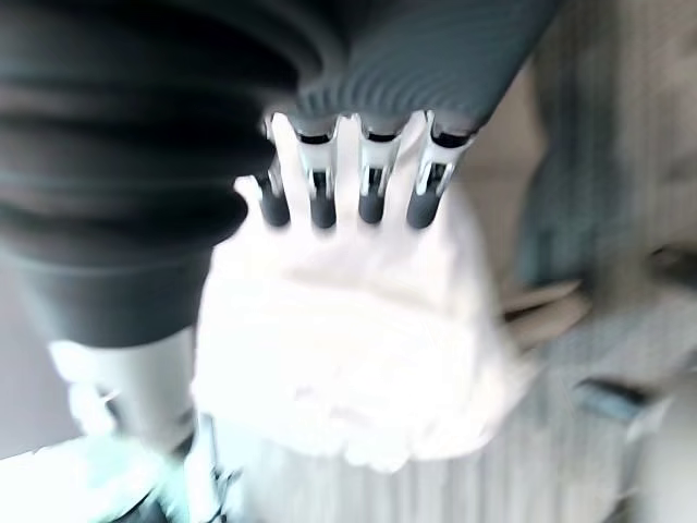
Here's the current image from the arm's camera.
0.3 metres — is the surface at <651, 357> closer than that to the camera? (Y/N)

N

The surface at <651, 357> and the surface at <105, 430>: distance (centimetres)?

Approx. 77.0 centimetres

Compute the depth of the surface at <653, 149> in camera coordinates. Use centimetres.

Approx. 54.7 centimetres

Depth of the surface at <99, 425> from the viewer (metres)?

Approx. 0.111 metres

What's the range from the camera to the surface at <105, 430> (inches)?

Approx. 4.4 inches

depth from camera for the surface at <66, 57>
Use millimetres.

Approx. 42 millimetres

